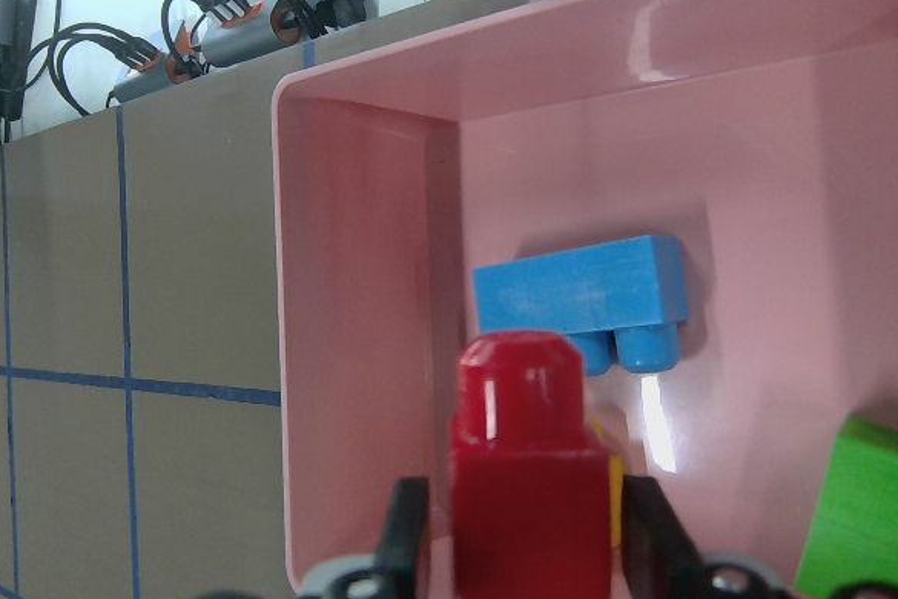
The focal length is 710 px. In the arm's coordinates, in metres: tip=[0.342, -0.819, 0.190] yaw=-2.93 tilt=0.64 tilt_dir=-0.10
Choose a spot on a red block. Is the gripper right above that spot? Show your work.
Red block: pixel (524, 460)
Where the gripper would land: (523, 518)
Offset right in the picture ≈ 0.013 m
Offset up in the picture ≈ 0.018 m
Picture right, in the arm's axes = (cos(yaw), sin(yaw)) = (cos(-2.93), sin(-2.93)) = (-0.978, -0.210)
Picture up, in the arm's axes = (-sin(yaw), cos(yaw)) = (0.210, -0.978)
Move = offset right * picture right + offset up * picture up = 0.013 * (-0.978, -0.210) + 0.018 * (0.210, -0.978) = (-0.009, -0.020) m
Goal = tip + move = (0.342, -0.819) + (-0.009, -0.020) = (0.333, -0.839) m
Distance to move = sqrt((-0.009)^2 + (-0.020)^2) = 0.022 m
Lined up (within 0.02 m)? 0.022 >= 0.02, so no
